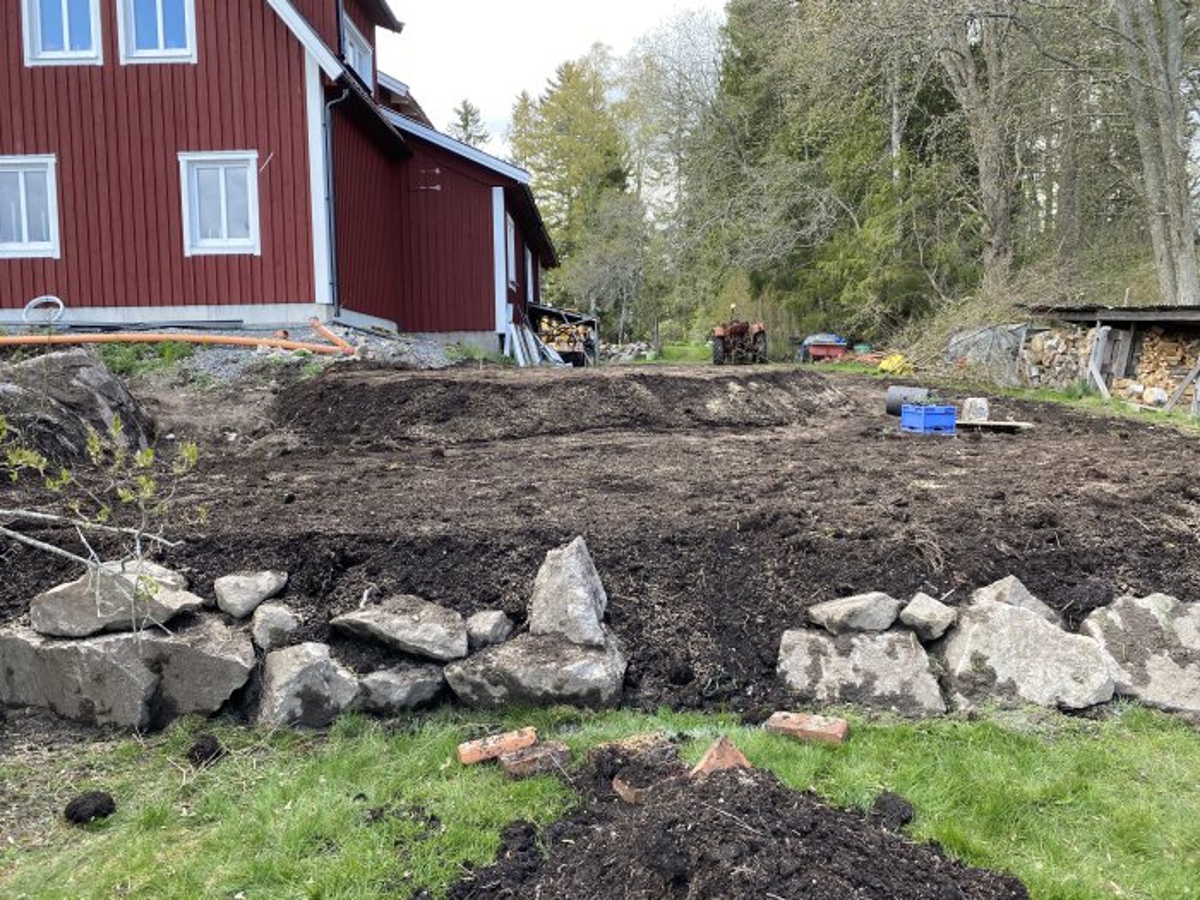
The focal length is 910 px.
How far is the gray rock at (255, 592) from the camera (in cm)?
437.9
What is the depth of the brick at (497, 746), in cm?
359.6
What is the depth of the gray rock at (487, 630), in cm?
427.3
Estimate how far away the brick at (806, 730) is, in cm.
372.1
